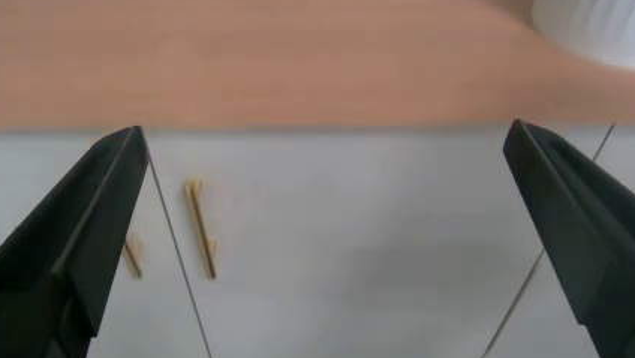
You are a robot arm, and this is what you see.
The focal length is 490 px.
how far is point (211, 276) from point (274, 301) in real life
117 millimeters
Please report the distance between the lens and point (376, 319).
681 millimeters
Can you tell me which is farther away, point (592, 23) or point (274, 301)?
point (274, 301)
please estimate depth for point (187, 322)
671 millimeters
camera to point (448, 324) distance pls
702 millimeters
What's the depth of point (388, 147) in this frame?
412 millimeters
